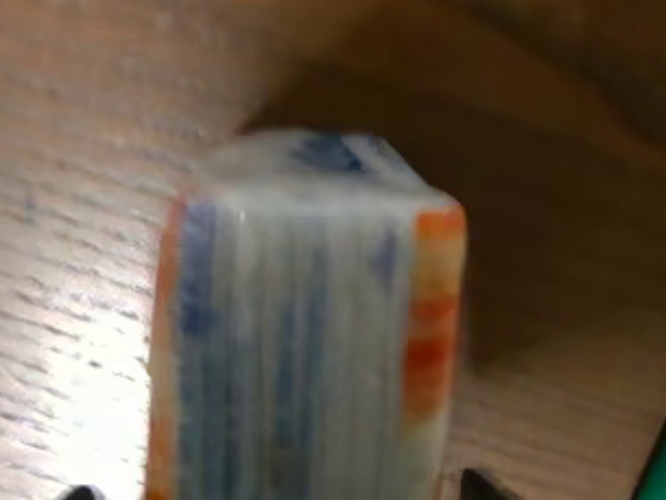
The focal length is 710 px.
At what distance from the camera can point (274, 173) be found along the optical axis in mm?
73

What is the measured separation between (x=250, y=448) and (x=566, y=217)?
0.221 ft

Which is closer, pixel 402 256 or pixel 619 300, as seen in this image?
pixel 402 256

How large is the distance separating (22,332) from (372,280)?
7.6cm

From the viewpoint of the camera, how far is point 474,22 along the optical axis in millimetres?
104

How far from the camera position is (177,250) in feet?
0.19

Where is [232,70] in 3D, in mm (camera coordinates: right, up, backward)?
(-15, 26, -105)

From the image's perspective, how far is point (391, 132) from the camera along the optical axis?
0.11 m

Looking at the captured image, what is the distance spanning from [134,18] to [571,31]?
0.06 meters

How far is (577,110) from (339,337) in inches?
2.47

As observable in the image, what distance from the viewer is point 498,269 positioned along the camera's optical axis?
0.11 m

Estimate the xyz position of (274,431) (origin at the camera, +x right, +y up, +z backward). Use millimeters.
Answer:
(-5, -16, -63)

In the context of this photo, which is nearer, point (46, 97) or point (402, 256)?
point (402, 256)

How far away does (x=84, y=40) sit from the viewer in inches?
4.06

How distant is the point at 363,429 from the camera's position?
0.07 meters

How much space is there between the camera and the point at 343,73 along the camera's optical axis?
10.5 centimetres

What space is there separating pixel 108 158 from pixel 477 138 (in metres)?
0.06

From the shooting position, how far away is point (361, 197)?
62 millimetres

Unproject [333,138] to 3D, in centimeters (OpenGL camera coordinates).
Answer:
(0.0, 1.6, -10.2)

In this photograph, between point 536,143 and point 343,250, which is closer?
point 343,250

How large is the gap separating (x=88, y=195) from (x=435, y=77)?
56 mm
